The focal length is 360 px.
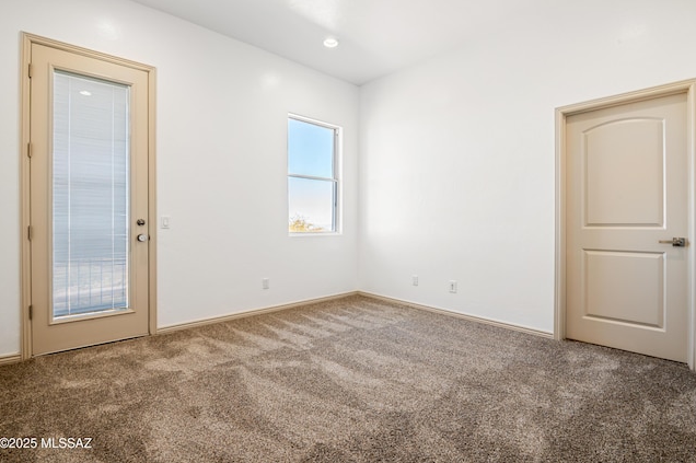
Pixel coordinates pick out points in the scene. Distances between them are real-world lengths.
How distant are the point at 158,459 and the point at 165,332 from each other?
6.61ft

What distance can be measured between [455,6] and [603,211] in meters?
2.24

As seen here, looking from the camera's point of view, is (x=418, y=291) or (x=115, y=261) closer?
(x=115, y=261)

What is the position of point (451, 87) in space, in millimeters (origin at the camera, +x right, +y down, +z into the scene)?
(1175, -1642, 4040)

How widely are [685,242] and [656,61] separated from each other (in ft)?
4.58

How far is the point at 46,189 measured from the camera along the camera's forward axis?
2.77 metres

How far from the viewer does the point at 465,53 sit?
390 centimetres

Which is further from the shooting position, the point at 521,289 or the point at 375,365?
the point at 521,289

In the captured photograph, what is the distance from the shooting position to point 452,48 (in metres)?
4.00

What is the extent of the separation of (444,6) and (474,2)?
25 cm

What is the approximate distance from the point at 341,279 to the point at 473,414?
3145mm

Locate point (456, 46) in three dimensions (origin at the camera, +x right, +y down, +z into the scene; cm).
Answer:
(121, -206, 395)

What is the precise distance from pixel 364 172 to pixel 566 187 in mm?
2563

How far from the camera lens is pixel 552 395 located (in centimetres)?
218

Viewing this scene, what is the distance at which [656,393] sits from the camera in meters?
2.21

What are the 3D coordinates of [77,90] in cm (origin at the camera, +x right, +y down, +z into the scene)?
(-223, -116, 293)

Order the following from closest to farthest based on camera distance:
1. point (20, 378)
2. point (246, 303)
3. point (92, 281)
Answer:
point (20, 378) → point (92, 281) → point (246, 303)

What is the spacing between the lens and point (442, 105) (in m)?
4.13

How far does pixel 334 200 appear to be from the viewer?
503 centimetres

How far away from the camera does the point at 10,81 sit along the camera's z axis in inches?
103

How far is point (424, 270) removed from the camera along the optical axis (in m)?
4.36

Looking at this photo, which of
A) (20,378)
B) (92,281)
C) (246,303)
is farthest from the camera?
(246,303)

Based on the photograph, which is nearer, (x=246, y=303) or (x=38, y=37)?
(x=38, y=37)
